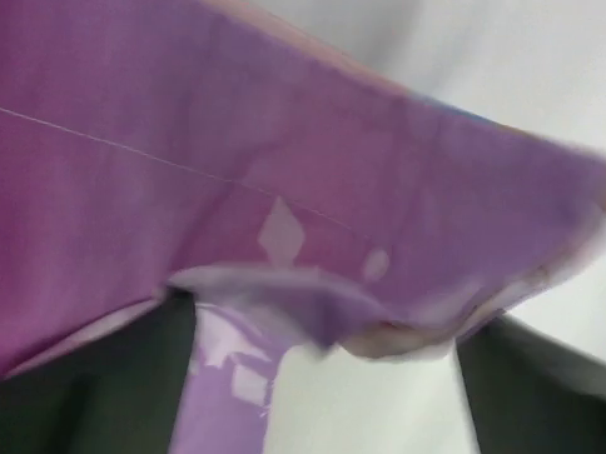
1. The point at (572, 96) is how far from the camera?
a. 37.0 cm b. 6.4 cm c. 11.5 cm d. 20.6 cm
d.
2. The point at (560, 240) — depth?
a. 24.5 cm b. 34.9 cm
a.
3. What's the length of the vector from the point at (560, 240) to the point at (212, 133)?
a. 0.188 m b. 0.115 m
a.
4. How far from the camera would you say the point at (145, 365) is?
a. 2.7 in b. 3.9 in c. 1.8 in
b.
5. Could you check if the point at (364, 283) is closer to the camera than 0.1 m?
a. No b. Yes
a.
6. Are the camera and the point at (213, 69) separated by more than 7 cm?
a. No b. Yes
b.
